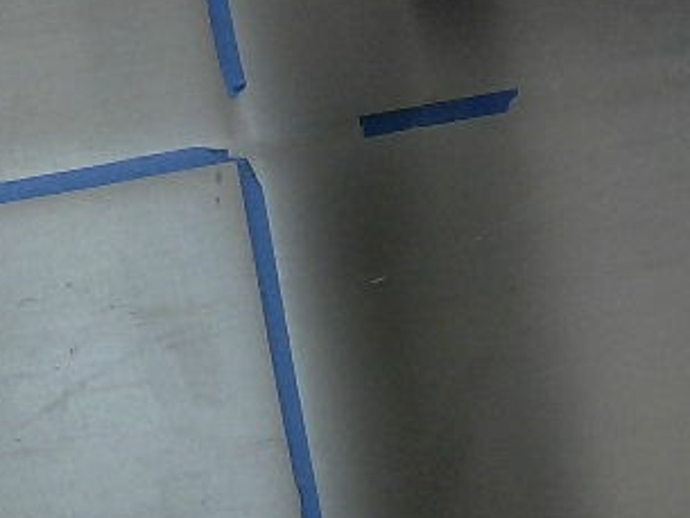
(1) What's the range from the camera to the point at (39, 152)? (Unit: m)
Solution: Looks like 0.485 m.
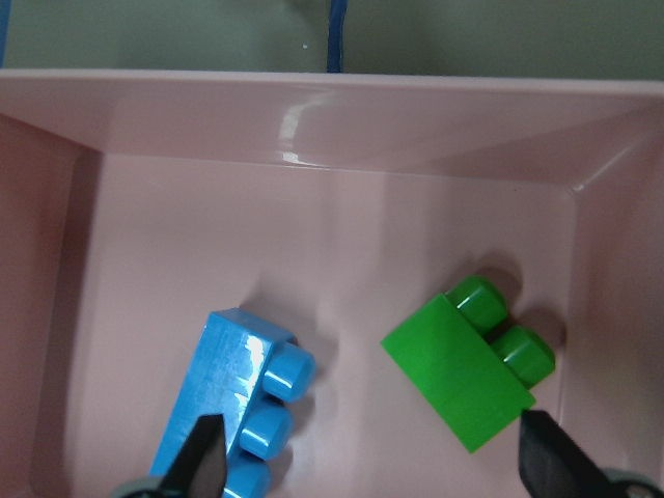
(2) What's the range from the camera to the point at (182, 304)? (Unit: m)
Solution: Looks like 0.287 m.
